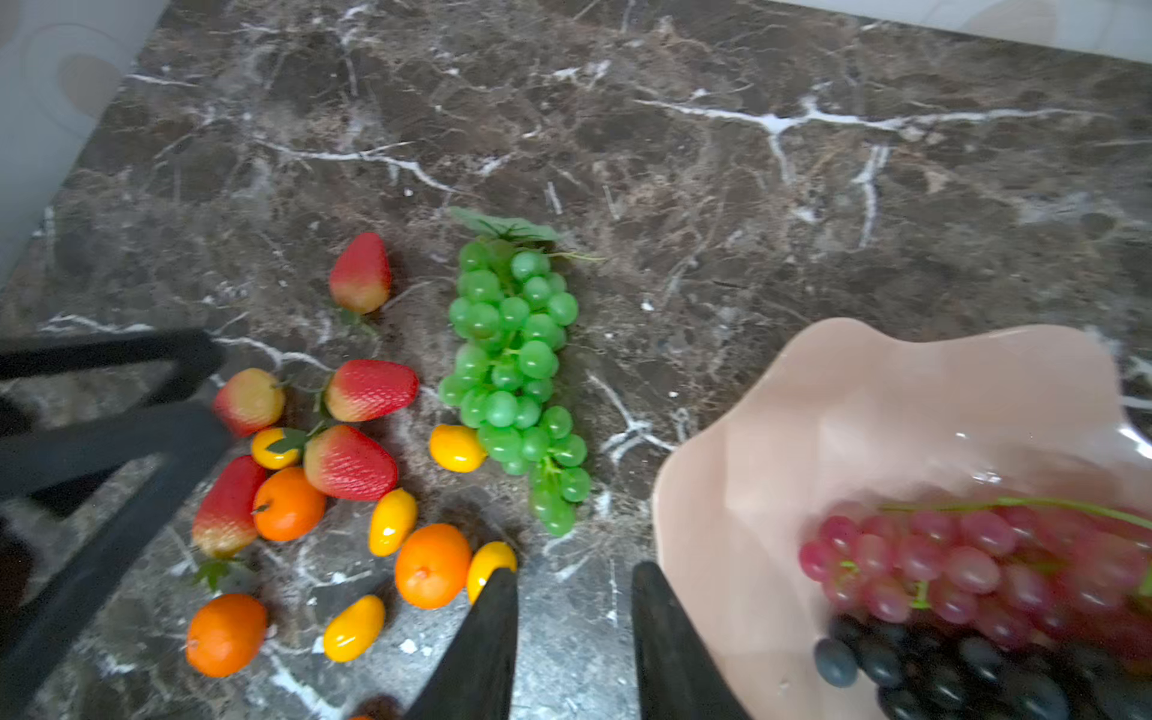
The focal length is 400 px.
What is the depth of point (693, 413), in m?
0.252
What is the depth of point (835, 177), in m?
0.267
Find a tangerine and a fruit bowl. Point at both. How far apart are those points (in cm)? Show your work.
Tangerine: pixel (434, 561), depth ~ 23.1 cm
Fruit bowl: pixel (873, 418), depth ~ 21.1 cm
Gap in the image plane ~ 25.0 cm
Depth gap = 23.1 - 21.1 = 2.0 cm
Distance = sqrt(gap in the image plane**2 + depth gap**2) = sqrt(25.0**2 + 2.0**2) = 25.1 cm
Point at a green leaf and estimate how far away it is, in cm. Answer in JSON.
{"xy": [513, 228], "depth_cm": 26.4}
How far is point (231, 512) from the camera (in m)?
0.260
